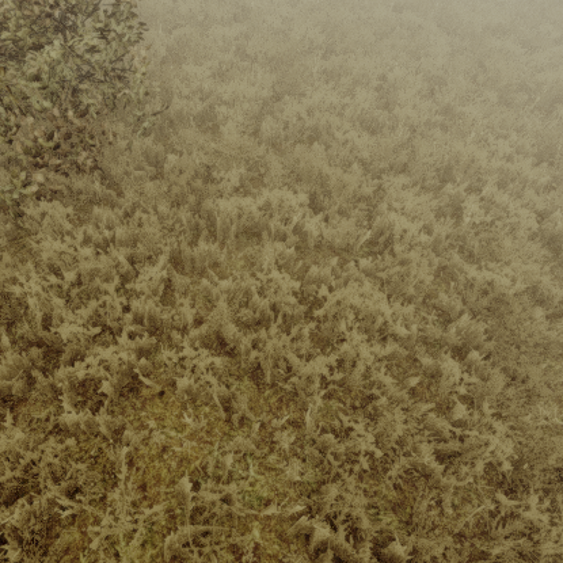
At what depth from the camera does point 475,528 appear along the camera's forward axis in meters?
3.68

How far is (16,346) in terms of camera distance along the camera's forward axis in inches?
148

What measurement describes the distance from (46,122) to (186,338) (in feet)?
12.1

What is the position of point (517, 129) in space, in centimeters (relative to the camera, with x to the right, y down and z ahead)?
(390, -255, 766)

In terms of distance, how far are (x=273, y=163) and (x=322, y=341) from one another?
233 cm

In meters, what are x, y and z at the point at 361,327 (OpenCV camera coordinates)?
(0.76, 0.45, 4.38)

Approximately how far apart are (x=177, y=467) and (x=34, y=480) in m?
1.07

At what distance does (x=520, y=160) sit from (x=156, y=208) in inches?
193

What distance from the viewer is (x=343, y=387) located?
4.23 metres

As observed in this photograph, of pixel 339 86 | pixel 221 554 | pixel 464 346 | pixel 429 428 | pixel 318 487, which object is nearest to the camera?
pixel 221 554

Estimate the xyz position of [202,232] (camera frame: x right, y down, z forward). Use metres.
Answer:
(-0.89, -0.54, 4.71)

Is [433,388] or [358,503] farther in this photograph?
[433,388]

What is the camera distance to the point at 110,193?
5.15m

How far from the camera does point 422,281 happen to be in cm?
485

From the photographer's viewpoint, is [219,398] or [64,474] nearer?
[64,474]

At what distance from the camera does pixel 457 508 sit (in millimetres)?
3749

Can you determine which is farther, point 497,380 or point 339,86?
point 339,86

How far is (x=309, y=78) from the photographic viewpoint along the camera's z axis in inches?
285

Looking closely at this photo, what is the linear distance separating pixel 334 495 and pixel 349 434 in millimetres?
792

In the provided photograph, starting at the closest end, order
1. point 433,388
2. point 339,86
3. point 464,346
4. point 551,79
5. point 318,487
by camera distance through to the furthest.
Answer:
point 318,487 → point 433,388 → point 464,346 → point 339,86 → point 551,79

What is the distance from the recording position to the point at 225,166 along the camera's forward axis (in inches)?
216

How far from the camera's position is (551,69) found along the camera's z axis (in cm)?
857

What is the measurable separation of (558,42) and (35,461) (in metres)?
12.2
